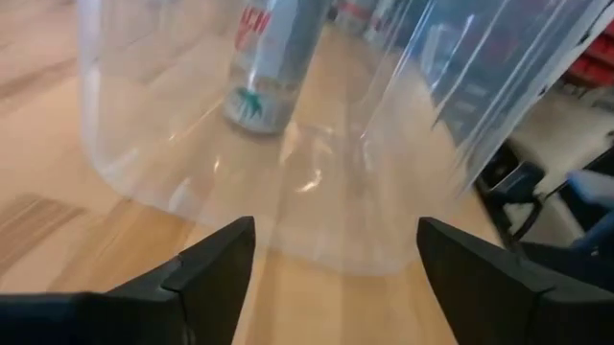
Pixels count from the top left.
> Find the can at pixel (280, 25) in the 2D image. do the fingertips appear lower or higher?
lower
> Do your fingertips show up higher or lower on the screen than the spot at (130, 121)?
lower
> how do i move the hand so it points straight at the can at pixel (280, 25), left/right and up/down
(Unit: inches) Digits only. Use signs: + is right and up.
-1.2, +3.1
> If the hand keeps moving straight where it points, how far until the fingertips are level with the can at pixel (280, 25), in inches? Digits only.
5.2
